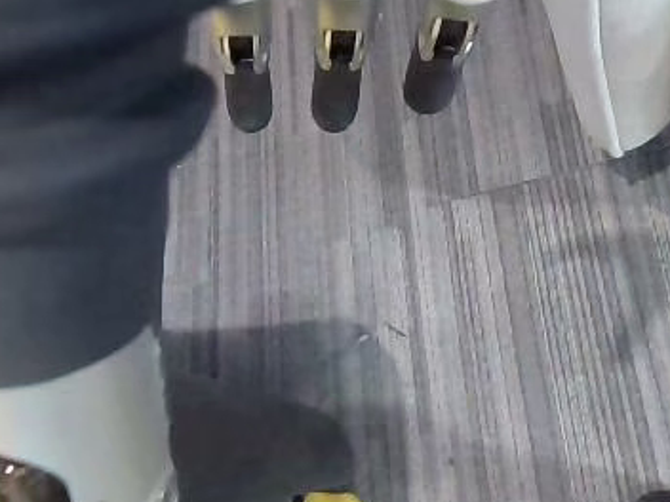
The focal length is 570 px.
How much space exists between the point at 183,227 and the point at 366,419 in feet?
1.416

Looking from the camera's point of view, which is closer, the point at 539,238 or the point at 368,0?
the point at 368,0

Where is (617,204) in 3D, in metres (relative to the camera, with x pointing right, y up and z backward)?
(0.294, 0.049, -0.645)

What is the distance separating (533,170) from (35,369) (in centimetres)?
69.0

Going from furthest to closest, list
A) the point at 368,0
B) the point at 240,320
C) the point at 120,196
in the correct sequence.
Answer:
the point at 240,320
the point at 368,0
the point at 120,196

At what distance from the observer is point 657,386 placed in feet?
1.897

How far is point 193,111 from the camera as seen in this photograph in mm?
58

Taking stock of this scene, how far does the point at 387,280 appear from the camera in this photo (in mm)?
719

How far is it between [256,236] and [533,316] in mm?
386

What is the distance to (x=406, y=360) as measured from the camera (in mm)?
676

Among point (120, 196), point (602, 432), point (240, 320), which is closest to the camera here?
point (120, 196)

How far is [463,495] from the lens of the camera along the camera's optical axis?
602 mm

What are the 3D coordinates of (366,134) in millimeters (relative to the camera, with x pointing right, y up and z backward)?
(40, 160, -796)

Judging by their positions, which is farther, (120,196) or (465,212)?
(465,212)

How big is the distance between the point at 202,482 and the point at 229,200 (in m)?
0.571

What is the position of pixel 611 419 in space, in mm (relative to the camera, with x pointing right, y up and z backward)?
(262, -161, -581)

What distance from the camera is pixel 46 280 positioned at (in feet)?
0.173

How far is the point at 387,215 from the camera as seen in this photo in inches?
29.41

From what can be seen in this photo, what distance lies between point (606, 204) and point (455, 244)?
0.519 ft

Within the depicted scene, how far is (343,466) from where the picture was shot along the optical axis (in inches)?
25.15

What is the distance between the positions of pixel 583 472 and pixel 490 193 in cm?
31.2

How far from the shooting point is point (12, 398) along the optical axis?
0.057 meters

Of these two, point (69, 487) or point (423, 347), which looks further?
point (423, 347)
